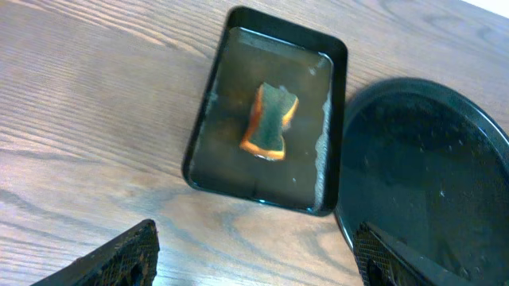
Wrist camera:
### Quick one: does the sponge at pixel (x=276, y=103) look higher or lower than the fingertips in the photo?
higher

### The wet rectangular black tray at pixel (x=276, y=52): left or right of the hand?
right

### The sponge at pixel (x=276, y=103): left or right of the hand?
right

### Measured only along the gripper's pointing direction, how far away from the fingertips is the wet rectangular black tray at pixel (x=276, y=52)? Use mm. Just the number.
348

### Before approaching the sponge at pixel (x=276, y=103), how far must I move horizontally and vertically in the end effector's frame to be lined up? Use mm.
right by 26, down by 30

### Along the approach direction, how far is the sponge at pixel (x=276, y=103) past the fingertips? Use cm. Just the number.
25.5

